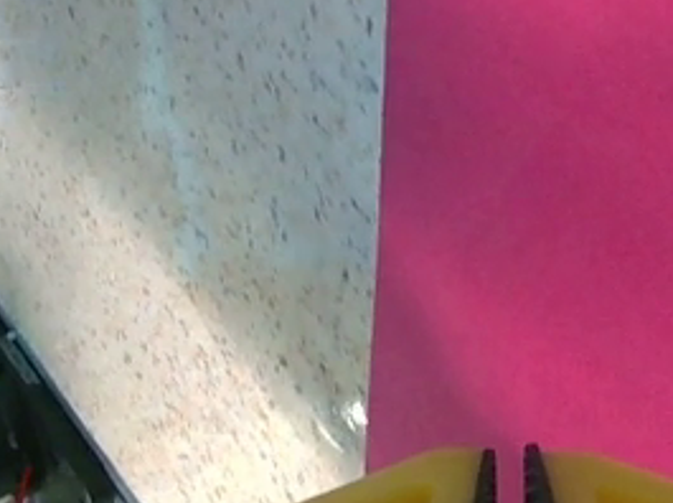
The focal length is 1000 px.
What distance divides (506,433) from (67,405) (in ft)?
1.06

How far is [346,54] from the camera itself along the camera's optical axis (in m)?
0.20

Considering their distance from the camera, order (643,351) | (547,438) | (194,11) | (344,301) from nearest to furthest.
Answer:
1. (643,351)
2. (547,438)
3. (344,301)
4. (194,11)

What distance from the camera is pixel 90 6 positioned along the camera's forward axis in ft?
1.03

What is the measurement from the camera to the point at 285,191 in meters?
0.24

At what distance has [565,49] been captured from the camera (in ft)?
0.47

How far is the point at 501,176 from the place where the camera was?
0.16 metres

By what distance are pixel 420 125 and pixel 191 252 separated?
13.3 centimetres

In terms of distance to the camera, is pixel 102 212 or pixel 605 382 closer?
pixel 605 382

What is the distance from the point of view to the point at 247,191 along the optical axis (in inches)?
10.06

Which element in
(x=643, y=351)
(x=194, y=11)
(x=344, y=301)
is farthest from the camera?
(x=194, y=11)

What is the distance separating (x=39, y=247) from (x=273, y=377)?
200 mm

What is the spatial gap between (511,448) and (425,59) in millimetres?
73

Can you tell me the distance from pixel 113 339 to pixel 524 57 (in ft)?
0.88

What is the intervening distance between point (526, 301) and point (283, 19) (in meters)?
0.09

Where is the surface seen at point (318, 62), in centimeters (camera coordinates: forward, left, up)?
(20.9, 0.4, 4.0)

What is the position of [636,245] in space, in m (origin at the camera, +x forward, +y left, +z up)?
(0.142, -0.044, 0.001)

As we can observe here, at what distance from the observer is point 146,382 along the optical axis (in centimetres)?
36.8

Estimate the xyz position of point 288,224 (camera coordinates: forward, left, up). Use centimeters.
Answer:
(24.2, 1.1, 0.7)

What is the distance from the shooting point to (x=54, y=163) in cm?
39.0

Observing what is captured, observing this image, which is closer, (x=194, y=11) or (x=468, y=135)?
(x=468, y=135)

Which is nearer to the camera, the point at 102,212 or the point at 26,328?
the point at 102,212

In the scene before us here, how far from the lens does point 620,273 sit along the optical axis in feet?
0.48
